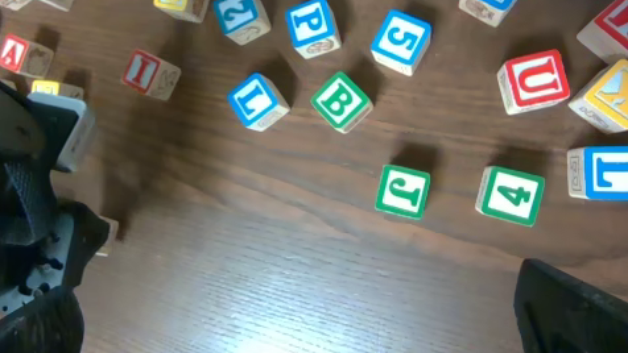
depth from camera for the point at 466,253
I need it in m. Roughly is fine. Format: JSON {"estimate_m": 0.30}
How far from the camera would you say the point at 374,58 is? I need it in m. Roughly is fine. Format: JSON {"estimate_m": 0.31}
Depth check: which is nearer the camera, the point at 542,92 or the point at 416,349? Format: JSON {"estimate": "point at 542,92"}
